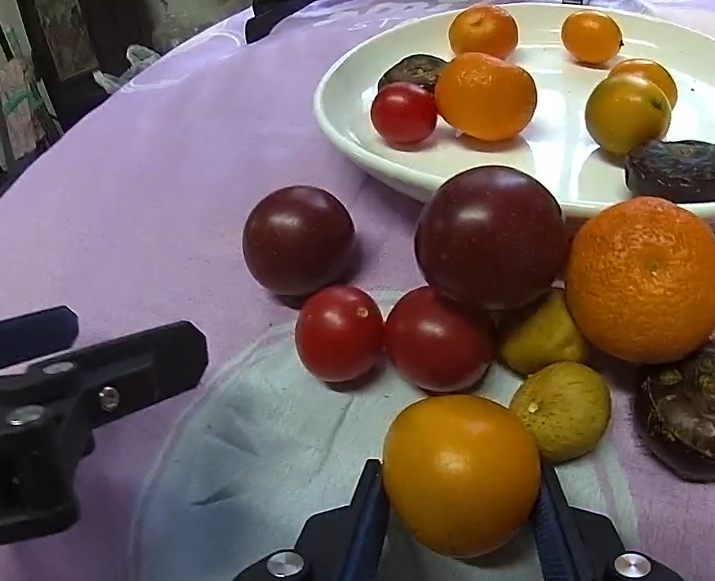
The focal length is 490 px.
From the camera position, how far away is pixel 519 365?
0.129 meters

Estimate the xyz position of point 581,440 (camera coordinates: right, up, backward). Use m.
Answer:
(0.054, -0.036, -0.105)

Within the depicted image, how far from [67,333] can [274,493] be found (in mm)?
122

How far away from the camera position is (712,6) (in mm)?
314

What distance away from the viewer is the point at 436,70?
0.236 metres

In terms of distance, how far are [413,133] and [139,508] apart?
18.7 centimetres

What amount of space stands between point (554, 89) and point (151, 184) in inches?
9.84

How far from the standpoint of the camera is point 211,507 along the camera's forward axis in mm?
136

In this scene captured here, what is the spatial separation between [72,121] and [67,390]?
6.396ft

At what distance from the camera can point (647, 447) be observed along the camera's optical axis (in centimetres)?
11.1

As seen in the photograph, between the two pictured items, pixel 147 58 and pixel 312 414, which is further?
pixel 147 58

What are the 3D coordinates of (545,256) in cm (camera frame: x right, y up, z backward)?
(4.5, 0.9, -11.2)

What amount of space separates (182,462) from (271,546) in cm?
4.6

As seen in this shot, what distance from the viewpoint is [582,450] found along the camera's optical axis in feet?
0.350

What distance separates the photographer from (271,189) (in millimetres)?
244

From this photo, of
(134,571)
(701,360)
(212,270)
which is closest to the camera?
(701,360)

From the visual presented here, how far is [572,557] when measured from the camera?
2.78 inches

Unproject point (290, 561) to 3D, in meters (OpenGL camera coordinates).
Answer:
(-0.014, -0.047, -0.076)

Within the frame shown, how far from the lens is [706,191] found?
13.5 centimetres

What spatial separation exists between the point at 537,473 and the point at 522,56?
0.277 m

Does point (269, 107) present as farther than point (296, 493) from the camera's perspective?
Yes

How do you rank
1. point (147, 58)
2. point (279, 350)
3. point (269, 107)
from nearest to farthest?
point (279, 350)
point (269, 107)
point (147, 58)

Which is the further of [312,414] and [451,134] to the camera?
[451,134]
